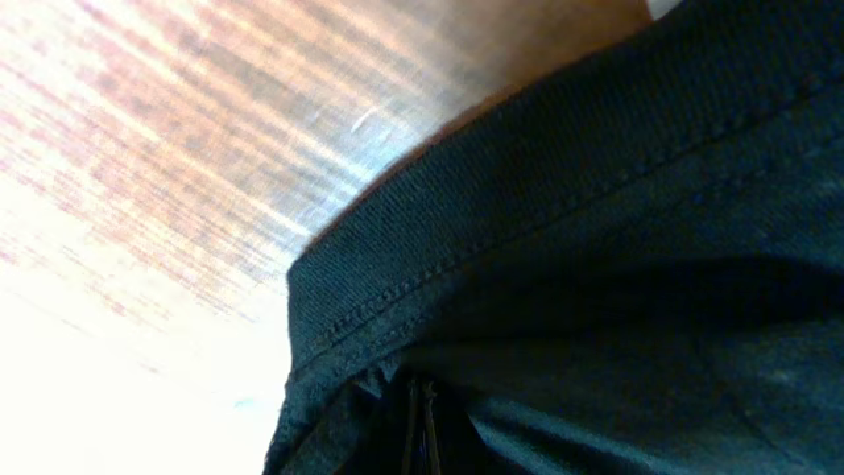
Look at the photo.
What's the offset between my fingertips and the black garment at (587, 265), per axis of my own frame (millimeters)? 31 millimetres right, 33 millimetres up and 2 millimetres back in the gripper frame.
